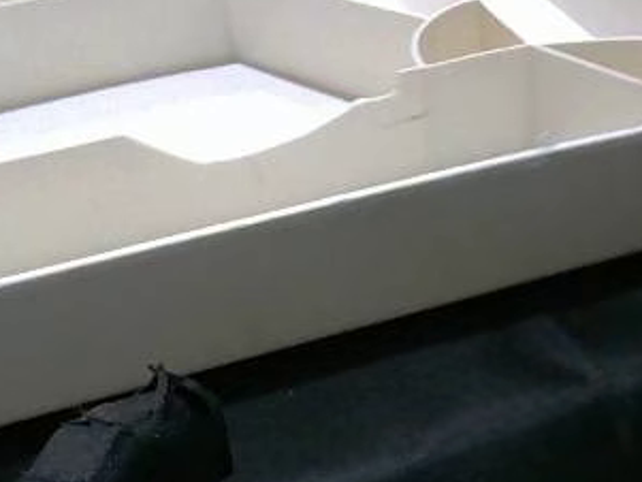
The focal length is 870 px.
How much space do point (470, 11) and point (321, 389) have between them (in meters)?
0.112

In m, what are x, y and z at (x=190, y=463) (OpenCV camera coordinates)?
(-0.013, 0.023, 0.091)

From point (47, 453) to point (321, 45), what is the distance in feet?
0.678

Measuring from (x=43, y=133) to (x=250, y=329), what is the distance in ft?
0.468

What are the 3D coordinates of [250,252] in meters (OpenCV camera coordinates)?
(-0.013, 0.002, 0.166)

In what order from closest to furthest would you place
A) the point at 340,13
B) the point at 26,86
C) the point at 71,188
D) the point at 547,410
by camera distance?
the point at 547,410 → the point at 71,188 → the point at 340,13 → the point at 26,86

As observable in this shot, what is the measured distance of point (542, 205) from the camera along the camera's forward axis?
172mm

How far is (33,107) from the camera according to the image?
30.5 centimetres

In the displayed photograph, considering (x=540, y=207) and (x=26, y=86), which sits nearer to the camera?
(x=540, y=207)

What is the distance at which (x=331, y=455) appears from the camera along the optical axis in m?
0.161

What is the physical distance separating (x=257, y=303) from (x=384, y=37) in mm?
104

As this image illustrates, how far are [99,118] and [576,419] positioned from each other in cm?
19.0

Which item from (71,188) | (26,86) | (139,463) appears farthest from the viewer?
(26,86)

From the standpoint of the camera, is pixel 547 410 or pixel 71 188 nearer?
pixel 547 410

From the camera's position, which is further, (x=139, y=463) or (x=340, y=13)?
(x=340, y=13)

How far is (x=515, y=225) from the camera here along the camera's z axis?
0.569ft

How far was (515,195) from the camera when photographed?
169mm

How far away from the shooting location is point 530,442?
0.527 ft

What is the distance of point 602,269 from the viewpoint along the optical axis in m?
0.186

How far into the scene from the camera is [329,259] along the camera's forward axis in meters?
0.171

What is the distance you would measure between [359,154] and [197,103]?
0.302 feet

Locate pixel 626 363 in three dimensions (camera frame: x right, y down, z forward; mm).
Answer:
(60, 24, 165)

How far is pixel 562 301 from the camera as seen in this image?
0.593 ft
